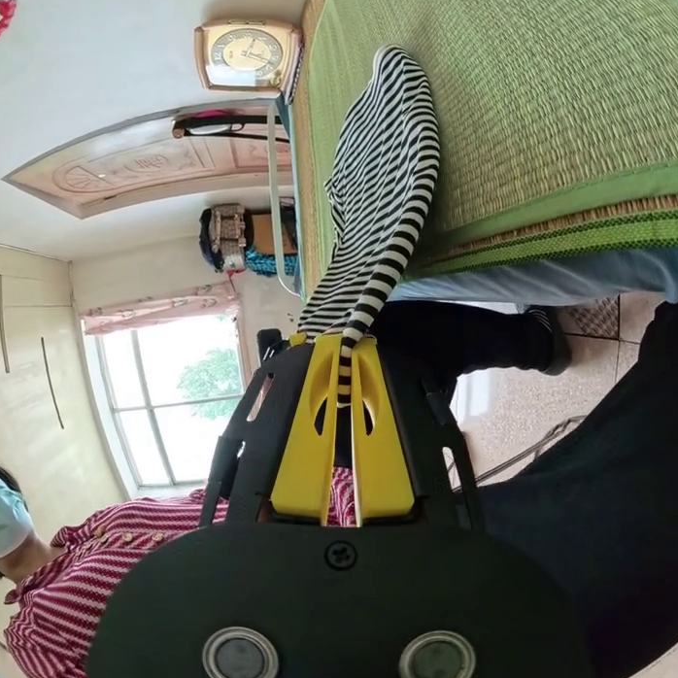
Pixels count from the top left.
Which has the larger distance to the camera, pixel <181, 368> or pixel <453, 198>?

Pixel <181, 368>.

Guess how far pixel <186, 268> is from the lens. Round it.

2.5 m.

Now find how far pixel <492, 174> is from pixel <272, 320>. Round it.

2.8 m.

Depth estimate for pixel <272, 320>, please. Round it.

2.8 m.

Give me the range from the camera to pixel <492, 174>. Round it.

0.1 m.

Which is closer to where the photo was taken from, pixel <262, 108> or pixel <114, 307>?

Pixel <262, 108>.

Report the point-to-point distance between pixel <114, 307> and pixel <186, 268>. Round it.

0.9 m.

